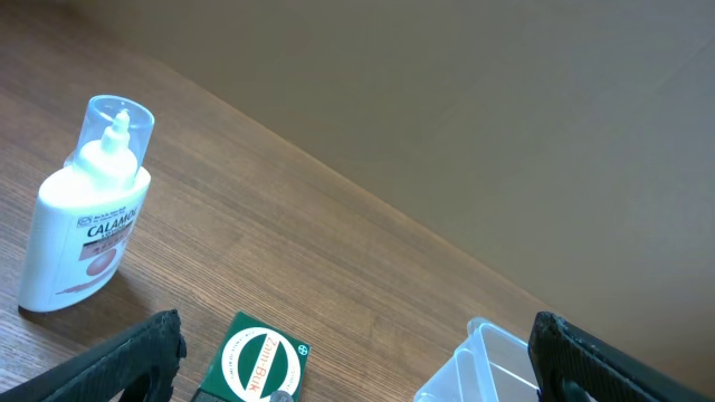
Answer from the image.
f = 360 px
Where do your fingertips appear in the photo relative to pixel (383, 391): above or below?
above

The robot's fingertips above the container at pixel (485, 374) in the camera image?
yes

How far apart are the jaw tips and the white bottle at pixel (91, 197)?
~16.8 centimeters

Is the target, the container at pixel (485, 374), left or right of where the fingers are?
right

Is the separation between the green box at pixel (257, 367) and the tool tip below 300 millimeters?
yes

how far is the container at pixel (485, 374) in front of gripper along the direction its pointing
~9.6 centimeters

